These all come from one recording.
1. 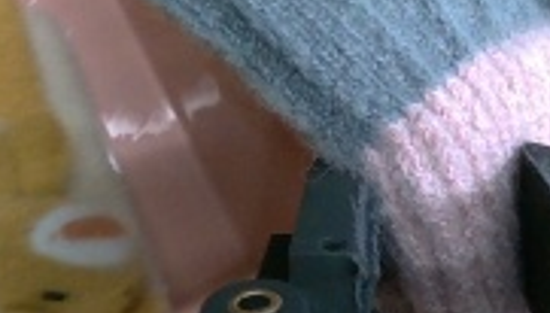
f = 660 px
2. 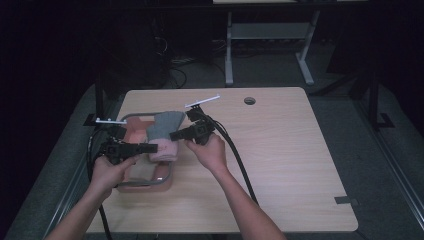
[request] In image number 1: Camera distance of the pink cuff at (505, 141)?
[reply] 0.113 meters
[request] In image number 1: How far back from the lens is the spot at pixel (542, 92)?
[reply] 0.116 meters
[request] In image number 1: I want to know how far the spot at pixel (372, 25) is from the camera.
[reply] 0.112 meters
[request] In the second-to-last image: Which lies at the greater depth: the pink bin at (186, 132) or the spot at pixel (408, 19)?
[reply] the pink bin at (186, 132)
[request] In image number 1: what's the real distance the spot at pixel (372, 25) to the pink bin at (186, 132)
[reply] 0.148 meters
